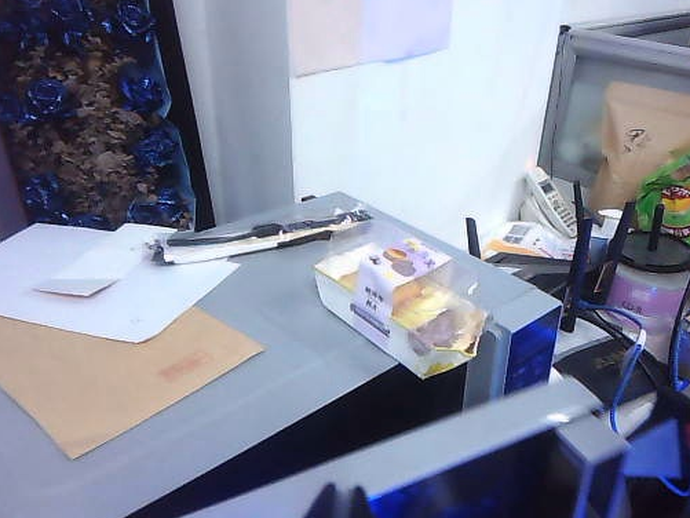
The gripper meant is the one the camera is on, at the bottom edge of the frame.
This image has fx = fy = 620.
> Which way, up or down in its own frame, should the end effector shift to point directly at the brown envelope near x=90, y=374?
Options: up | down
down
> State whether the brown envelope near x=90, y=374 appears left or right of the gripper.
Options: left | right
left
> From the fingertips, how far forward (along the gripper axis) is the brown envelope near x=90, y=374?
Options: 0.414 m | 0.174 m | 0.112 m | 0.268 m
0.268 m
